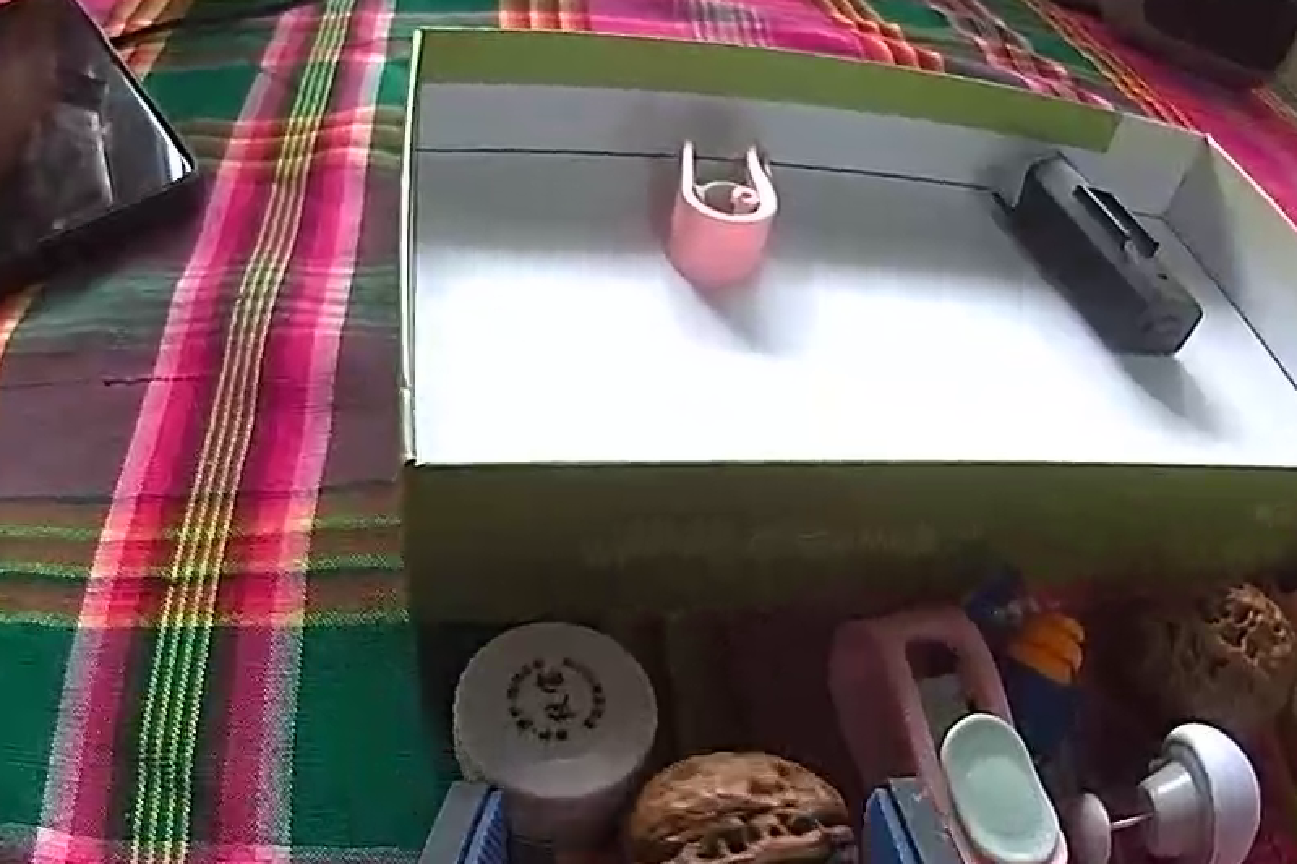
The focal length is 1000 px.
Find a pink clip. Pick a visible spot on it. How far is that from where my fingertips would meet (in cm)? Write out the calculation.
Where the fingertips would meet: at (684, 813), depth ≈ 13.1 cm
Pink clip: at (717, 222), depth ≈ 20.5 cm
Forward = object depth - fingertip depth = 20.5 - 13.1 = 7.4 cm
Right of the fingertips ≈ 0.7 cm
Down from the fingertips ≈ -10.5 cm
Straight-line distance = sqrt(forward^2 + right^2 + down^2) = sqrt(7.4^2 + 0.7^2 + (-10.5)^2) = 12.9 cm
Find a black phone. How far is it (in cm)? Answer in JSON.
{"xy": [23, 149], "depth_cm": 19.8}
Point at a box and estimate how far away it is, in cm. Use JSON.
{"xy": [897, 412], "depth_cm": 20.3}
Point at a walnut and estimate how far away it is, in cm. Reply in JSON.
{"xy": [744, 851], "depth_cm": 11.6}
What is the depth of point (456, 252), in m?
0.21
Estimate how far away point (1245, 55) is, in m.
0.42
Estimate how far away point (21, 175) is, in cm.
19.2
